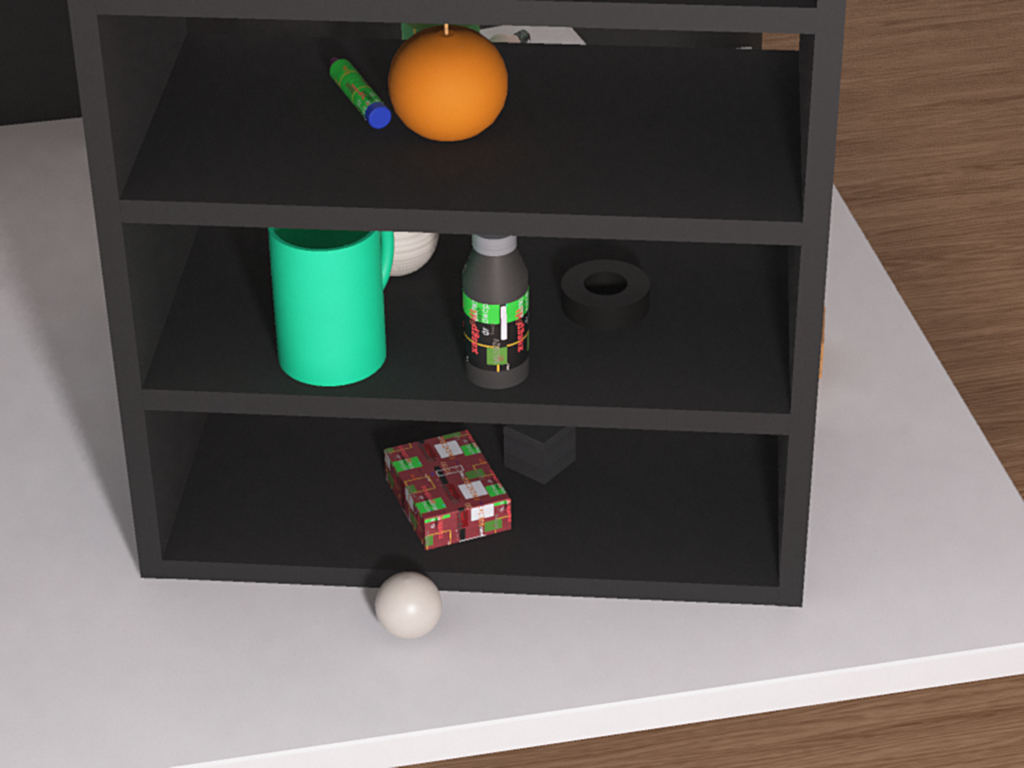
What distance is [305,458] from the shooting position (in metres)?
1.932

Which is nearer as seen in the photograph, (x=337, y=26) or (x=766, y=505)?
(x=766, y=505)

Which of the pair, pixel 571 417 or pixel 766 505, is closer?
pixel 571 417

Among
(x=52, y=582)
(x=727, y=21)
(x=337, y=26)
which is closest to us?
(x=727, y=21)

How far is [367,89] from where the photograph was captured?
1740 mm

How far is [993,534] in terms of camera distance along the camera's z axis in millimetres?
1873

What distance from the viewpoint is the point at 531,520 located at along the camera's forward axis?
186.5cm

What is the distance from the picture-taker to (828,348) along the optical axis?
2077 millimetres

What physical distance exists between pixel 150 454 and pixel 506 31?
59.0 centimetres

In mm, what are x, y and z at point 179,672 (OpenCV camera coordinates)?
(-234, 203, 1758)

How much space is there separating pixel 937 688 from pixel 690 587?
947 millimetres

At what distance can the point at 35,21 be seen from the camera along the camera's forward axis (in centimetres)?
234.7

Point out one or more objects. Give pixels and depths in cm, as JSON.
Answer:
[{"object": "marker", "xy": [359, 93], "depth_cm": 173.8}, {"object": "box", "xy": [447, 489], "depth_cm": 184.9}]

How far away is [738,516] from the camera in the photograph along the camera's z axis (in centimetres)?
186.6

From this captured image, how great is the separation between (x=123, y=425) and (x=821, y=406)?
580mm

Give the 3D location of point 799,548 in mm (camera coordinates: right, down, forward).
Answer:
(205, 117, 1776)

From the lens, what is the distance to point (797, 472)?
5.701 ft

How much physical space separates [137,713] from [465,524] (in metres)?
0.281
